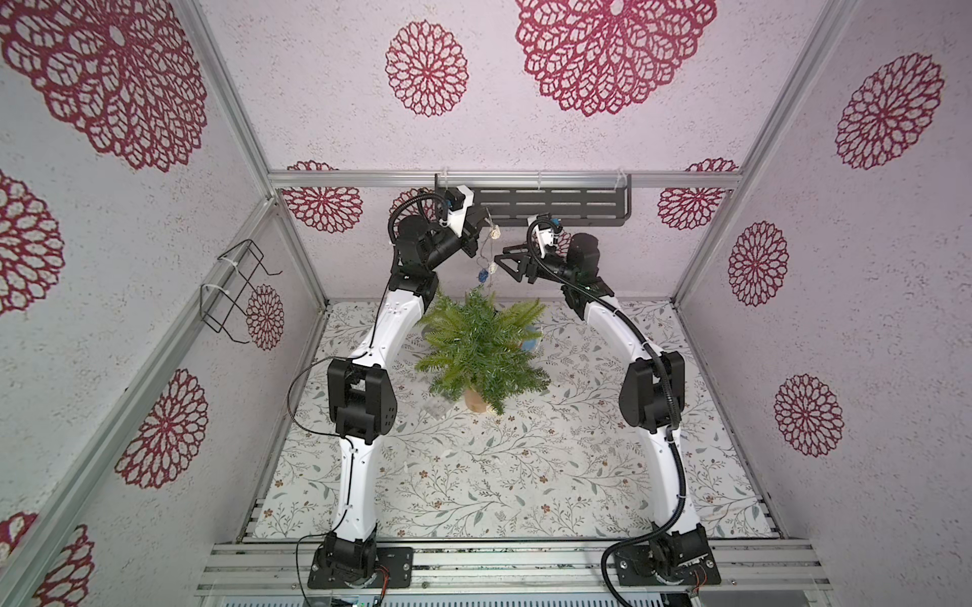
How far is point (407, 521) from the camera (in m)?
0.817
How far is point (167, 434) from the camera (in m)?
0.671
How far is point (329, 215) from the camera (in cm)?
104.1
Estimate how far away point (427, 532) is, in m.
0.801
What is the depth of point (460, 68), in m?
0.777
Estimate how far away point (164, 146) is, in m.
0.659
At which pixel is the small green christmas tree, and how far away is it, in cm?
(478, 353), 75.1 cm
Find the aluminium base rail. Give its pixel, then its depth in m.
(234, 566), 0.768 m
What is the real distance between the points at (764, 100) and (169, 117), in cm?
119.1
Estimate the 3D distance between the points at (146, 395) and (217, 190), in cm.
45.0
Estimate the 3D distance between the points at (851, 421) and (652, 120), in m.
0.734
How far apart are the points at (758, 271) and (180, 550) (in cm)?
139.1
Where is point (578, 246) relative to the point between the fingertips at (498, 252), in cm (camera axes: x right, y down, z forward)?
15.7, 1.4, -12.0
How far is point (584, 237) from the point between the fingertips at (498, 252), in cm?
20.3
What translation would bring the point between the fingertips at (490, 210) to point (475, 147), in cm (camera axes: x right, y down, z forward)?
-3.5, -18.5, 10.1
